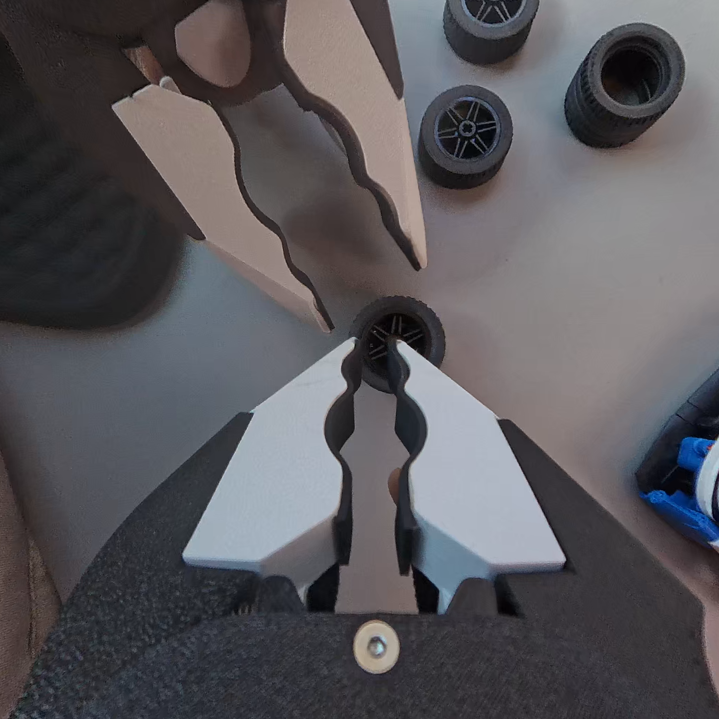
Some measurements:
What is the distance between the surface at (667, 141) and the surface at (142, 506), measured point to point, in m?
0.258 m
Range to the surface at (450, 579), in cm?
6.7 cm
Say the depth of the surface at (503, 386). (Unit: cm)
18.5 cm
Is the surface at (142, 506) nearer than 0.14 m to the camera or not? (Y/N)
Y
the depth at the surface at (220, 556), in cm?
6.4 cm
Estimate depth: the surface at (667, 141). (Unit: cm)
18.5 cm
